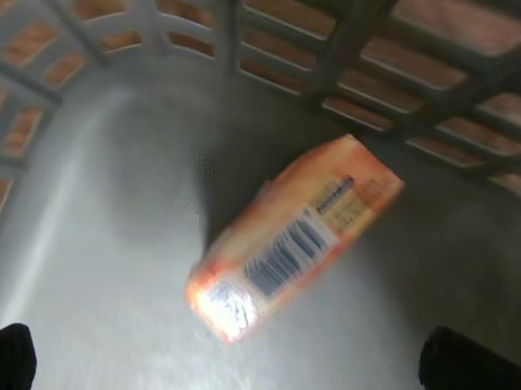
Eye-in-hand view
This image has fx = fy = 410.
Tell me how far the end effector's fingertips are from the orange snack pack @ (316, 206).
2 inches
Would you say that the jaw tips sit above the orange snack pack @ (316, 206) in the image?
no
